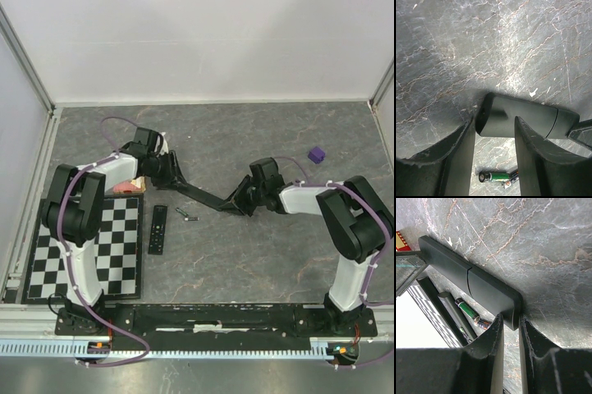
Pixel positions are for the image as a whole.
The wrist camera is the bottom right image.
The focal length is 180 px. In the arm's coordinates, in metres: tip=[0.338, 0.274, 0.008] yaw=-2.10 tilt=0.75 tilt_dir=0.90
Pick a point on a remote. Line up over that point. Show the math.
Remote: pixel (472, 277)
Spot straight below the gripper: (517, 311)
Gap right in the image ≈ -0.044 m
Gap up in the image ≈ 0.020 m
Image right, in the arm's axes = (cos(yaw), sin(yaw)) = (cos(-2.10), sin(-2.10)) = (-0.505, -0.863)
Image up, in the arm's axes = (-sin(yaw), cos(yaw)) = (0.863, -0.505)
Move = gap right × image right + gap up × image up = -0.044 × (-0.505, -0.863) + 0.020 × (0.863, -0.505) = (0.039, 0.028) m
New position = tip + move = (0.338, 0.274) + (0.039, 0.028) = (0.377, 0.302) m
Length of the move = √(0.039² + 0.028²) = 0.048 m
Lined up to begin with (within 0.02 m)? 0.048 ≥ 0.02, so no
